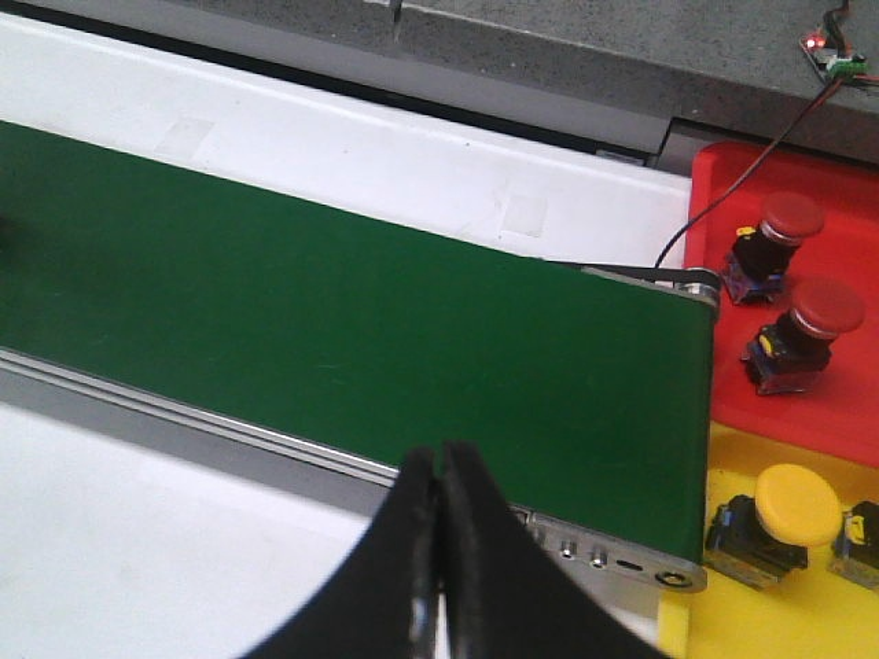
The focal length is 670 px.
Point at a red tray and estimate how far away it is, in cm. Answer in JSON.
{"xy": [831, 419], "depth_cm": 41.7}
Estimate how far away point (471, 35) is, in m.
0.503
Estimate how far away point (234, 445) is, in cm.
38.9
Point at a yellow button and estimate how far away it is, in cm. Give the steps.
Location: (798, 507)
Edges: (756, 505), (839, 505)
Span in the image = 839 - 756 = 83 px
Actual span ≈ 3.6 cm
Depth = focal length * actual span / span in the image = 670 * 3.6 / 83 = 29.1 cm
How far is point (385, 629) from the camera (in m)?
0.064
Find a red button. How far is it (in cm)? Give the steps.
Location: (791, 213)
Edges: (762, 215), (823, 215)
Span in the image = 823 - 762 = 61 px
Actual span ≈ 3.6 cm
Depth = focal length * actual span / span in the image = 670 * 3.6 / 61 = 39.5 cm
